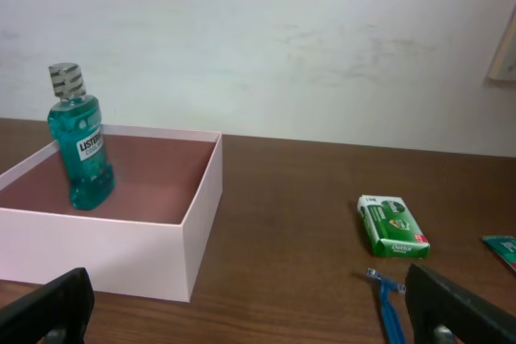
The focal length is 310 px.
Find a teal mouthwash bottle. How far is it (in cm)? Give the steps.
Location: (75, 115)
Edges: (62, 63), (93, 207)
Apparent size = √((93 − 62)² + (207 − 63)²) = 147 px
True size ≈ 17.4 cm
Depth = focal length × true size ÷ apparent size = 310 × 17.4 ÷ 147 = 36.7 cm
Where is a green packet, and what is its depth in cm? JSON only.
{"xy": [395, 234], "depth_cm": 34.0}
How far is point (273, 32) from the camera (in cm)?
53.3
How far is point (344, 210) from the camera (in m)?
0.419
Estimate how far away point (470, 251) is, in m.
0.356
